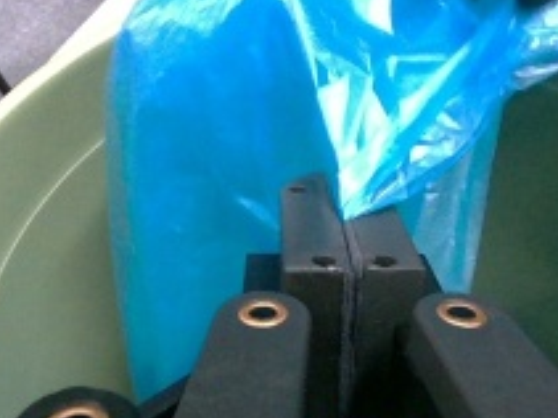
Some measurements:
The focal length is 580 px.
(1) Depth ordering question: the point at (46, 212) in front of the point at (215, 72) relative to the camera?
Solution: No
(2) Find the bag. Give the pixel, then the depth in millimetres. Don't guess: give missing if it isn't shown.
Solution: (244, 125), 119 mm
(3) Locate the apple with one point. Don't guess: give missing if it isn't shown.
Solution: missing
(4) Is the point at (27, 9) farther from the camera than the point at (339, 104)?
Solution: Yes
